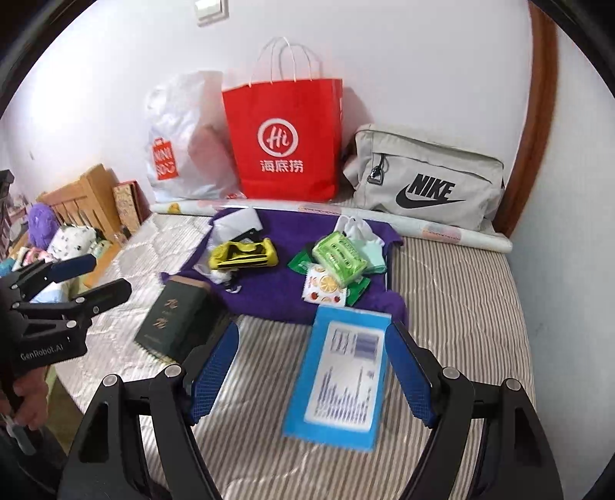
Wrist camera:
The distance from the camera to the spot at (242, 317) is 33.7 cm.
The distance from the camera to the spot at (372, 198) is 44.9 cm.
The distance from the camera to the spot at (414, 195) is 41.3 cm.
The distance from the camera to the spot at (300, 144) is 42.9 cm.
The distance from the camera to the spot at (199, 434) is 21.2 cm.
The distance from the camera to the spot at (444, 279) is 37.1 cm.
